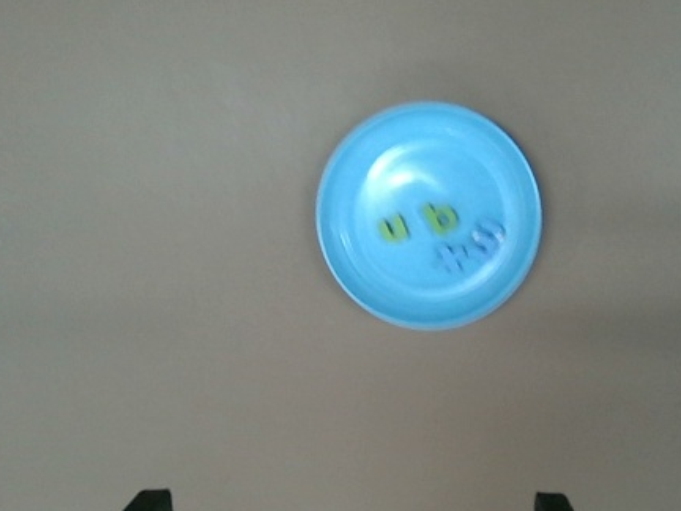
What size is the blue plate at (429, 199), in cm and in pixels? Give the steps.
True size ~ 20.1 cm
Edge pixels: (428, 103), (428, 328)
Size in the image = 328 - 103 = 225 px
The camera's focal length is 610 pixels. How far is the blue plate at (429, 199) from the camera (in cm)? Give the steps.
Distance = focal length * true size / size in the image = 610 * 20.1 / 225 = 54.5 cm
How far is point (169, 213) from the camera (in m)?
0.600
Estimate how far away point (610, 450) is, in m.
0.593
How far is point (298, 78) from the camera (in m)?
0.558
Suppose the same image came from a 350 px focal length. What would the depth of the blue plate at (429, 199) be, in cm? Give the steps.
Distance = focal length * true size / size in the image = 350 * 20.1 / 225 = 31.3 cm
